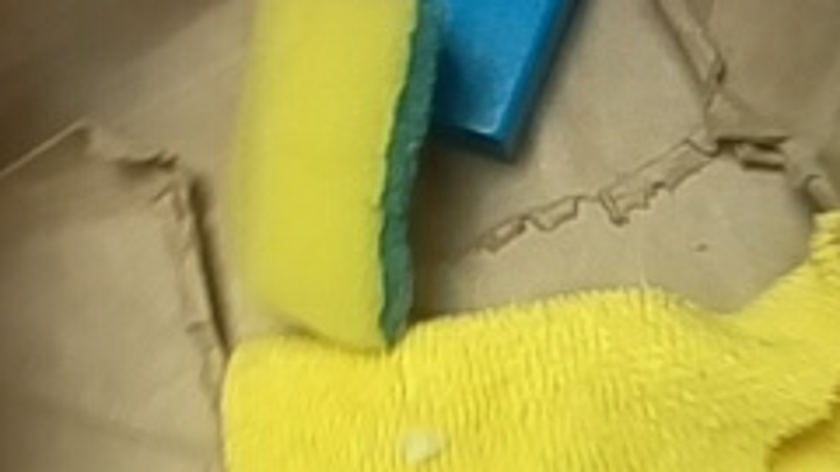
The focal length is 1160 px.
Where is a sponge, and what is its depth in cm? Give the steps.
Position in the image: (337, 152)
Edge pixels: (234, 143), (415, 162)
Size in pixels = √((415 − 234)² + (162 − 143)²) = 182 px
Actual size ≈ 3.2 cm
Depth = focal length × actual size ÷ size in pixels = 1160 × 3.2 ÷ 182 = 20.4 cm
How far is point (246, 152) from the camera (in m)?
0.20
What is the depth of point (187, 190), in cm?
22.9
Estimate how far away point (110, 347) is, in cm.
23.1
